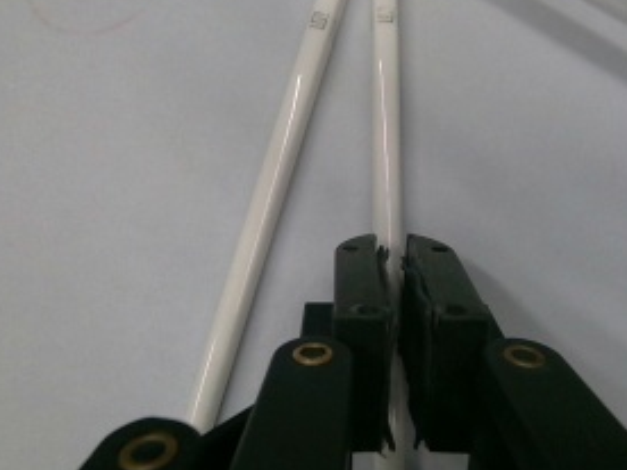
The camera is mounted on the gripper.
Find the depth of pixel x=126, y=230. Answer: It's about 4.6 in away.
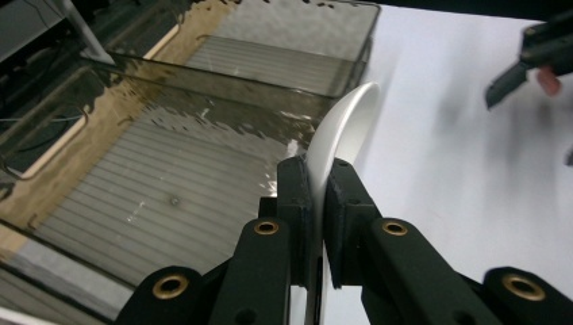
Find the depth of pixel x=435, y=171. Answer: It's about 10.8 in away.
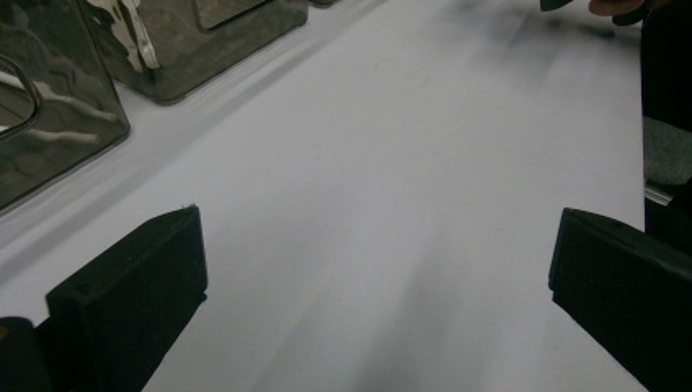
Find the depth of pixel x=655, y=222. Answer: It's about 11.7 in away.
